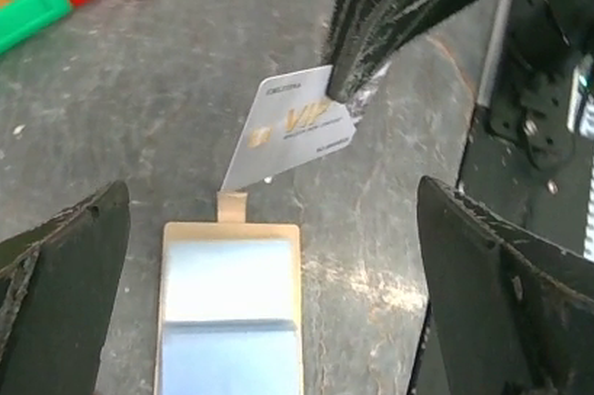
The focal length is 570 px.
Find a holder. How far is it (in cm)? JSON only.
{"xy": [230, 334], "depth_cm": 40.4}
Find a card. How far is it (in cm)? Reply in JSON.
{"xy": [292, 134], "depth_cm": 22.9}
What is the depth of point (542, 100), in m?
0.508
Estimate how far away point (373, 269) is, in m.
0.445
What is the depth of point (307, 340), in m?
0.420
